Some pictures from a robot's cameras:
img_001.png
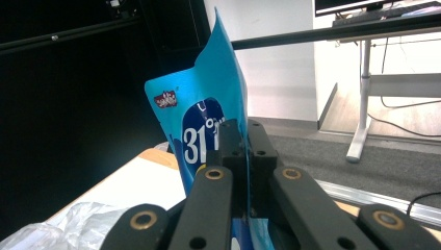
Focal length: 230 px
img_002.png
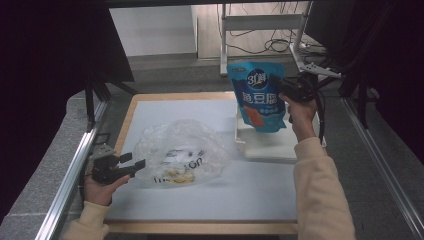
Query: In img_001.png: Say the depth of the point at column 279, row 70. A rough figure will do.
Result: Approximately 160cm
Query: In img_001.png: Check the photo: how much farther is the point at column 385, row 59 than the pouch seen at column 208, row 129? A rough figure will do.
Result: Approximately 123cm
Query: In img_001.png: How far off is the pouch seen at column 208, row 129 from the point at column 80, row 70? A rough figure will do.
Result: Approximately 131cm
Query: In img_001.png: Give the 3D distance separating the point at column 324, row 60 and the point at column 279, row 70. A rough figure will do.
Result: Approximately 37cm
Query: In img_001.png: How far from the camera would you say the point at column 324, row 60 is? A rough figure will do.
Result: Approximately 166cm
